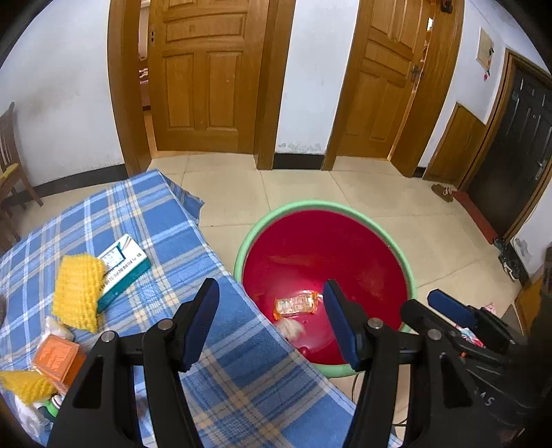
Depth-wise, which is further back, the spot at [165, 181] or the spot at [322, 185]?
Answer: the spot at [322, 185]
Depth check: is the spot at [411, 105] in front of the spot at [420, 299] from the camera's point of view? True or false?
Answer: false
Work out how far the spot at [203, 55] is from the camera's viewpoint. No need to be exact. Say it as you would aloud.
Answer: ninety-three centimetres
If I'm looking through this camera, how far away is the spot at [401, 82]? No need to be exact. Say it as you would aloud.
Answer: one hundred twenty centimetres
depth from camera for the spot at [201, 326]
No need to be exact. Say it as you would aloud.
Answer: nine centimetres
